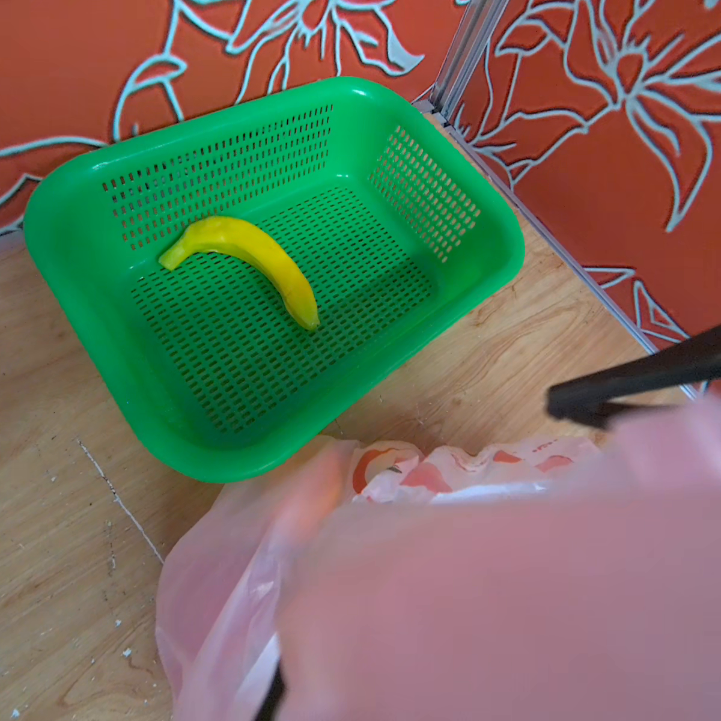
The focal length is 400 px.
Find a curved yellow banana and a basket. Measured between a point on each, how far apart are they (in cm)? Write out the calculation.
Curved yellow banana: at (232, 236), depth: about 38.6 cm
Basket: at (324, 161), depth: about 46.9 cm
Offset across the image: about 13.6 cm
Depth offset = 46.9 - 38.6 = 8.3 cm
Straight-line distance = sqrt(offset across the image^2 + depth offset^2) = sqrt(13.6^2 + 8.3^2) = 15.9 cm
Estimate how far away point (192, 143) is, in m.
0.346
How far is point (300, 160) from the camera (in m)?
0.444
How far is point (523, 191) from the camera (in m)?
0.620
